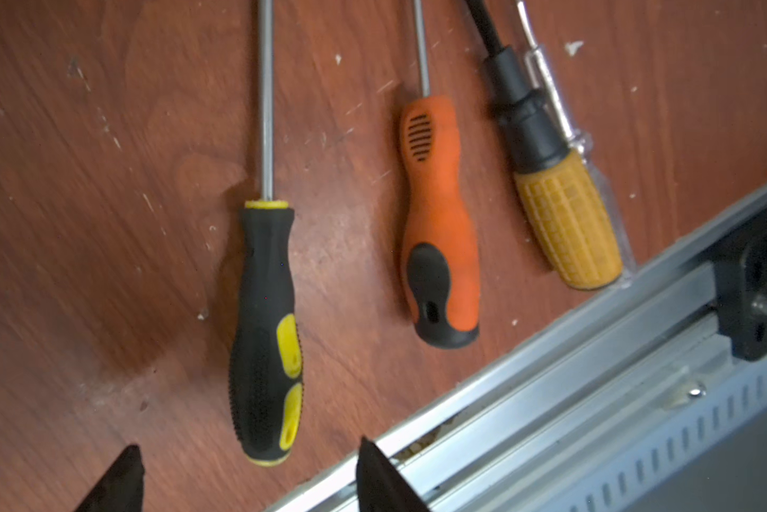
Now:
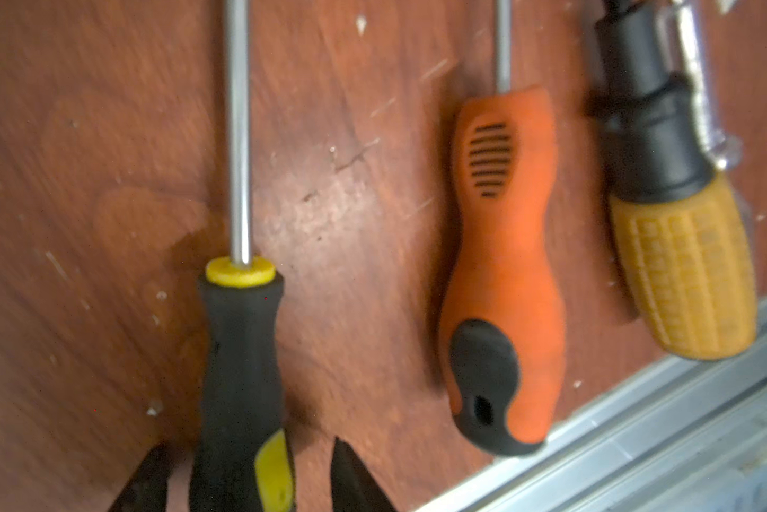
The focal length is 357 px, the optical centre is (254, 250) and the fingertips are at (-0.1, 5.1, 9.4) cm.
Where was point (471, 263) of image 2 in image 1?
[416, 207]
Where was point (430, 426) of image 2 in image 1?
[402, 348]
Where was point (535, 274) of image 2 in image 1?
[454, 209]
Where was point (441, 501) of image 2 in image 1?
[416, 421]
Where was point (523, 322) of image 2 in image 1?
[449, 240]
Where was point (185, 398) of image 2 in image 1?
[224, 307]
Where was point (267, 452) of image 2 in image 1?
[284, 326]
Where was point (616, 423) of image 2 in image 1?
[552, 361]
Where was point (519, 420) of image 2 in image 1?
[454, 313]
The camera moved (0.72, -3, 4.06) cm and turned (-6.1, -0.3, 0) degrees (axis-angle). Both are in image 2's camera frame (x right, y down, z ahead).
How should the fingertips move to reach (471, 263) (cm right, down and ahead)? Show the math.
In image 1: (416, 207)
Lens distortion: small
With the camera's turn undone = (416, 207) rotated by (6.1, 0.3, 0) degrees = (421, 168)
Parallax in y = 168 − 263 = -95 px
Pixels from centre = 168 − 250 = -82 px
Depth = (focal length × move down − pixels from centre × move ahead) / parallax = (357 × (-3) − (-82) × 4.06) / (-95) = (-1071 − (-332.92)) / (-95) = -738.08 / (-95) = 7.8 cm
Right of the camera = (x − centre x) × depth / focal length = (471 − 254) × 7.8 / 357 = 4.7 cm
Down from the camera = (y − centre y) × depth / focal length = (263 − 250) × 7.8 / 357 = 0.3 cm
From the fingertips = (right, down, depth) − fingertips = (4.7, 0.3, 7.8) − (-0.1, 5.1, 9.4) = (4.8, -4.8, -1.6) cm
Between the fingers? no
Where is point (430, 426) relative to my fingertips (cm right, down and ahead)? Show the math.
In image 1: (402, 348)
Lens distortion: small
With the camera's turn undone = (402, 348) rotated by (6.1, 0.3, 0) degrees = (401, 308)
Parallax in y = 308 − 426 = -118 px
Pixels from centre = 308 − 250 = 58 px
Depth = (focal length × move down − pixels from centre × move ahead) / parallax = (357 × (-3) − 58 × 4.06) / (-118) = (-1071 − 235.48) / (-118) = -1306.48 / (-118) = 11.1 cm
Right of the camera ≈ 5.4 cm
Down from the camera ≈ 5.1 cm
From the fingertips = (right, down, depth) − fingertips = (5.4, 5.1, 11.1) − (-0.1, 5.1, 9.4) = (5.5, 0.0, 1.7) cm
Between the fingers? no
